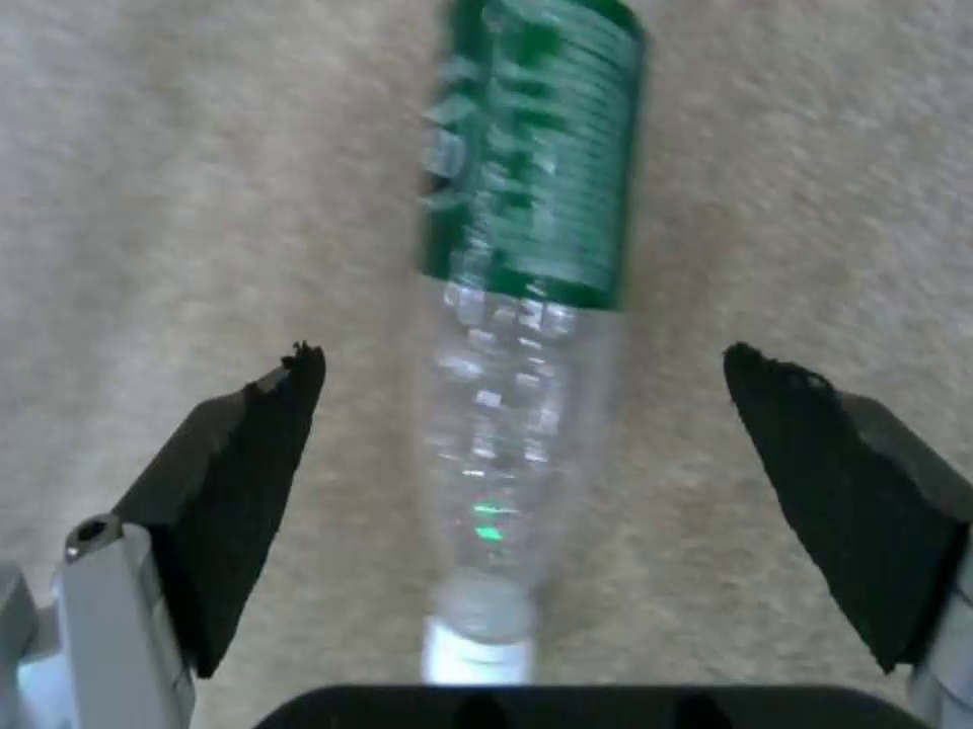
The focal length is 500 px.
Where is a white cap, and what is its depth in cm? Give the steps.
Location: (454, 659)
Edge pixels: (423, 649), (532, 660)
Span in the image = sqrt((532 - 423)**2 + (660 - 649)**2) = 110 px
True span ~ 3.5 cm
Distance = focal length * true span / span in the image = 500 * 3.5 / 110 = 15.9 cm
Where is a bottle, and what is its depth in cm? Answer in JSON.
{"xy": [511, 281], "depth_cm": 12.4}
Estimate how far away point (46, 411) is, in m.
0.205
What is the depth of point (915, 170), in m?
0.158
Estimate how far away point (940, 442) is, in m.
0.157
